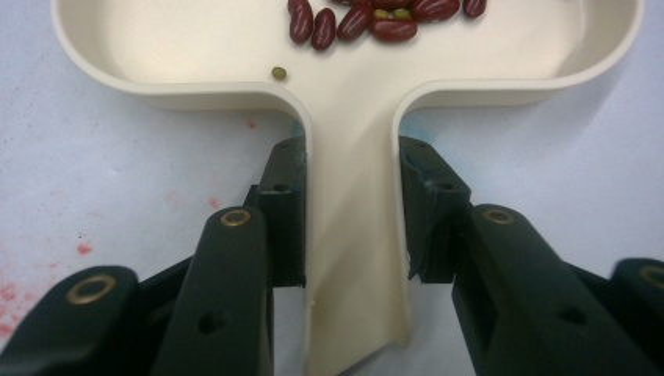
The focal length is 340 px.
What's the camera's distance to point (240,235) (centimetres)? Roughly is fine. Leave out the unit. 5
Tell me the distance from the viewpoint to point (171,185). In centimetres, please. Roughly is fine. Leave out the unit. 11
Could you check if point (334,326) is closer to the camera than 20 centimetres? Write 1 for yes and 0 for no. 1
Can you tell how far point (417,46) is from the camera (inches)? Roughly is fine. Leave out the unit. 4
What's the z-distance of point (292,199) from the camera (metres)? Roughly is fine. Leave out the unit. 0.06
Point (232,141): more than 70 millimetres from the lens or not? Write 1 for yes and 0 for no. 1
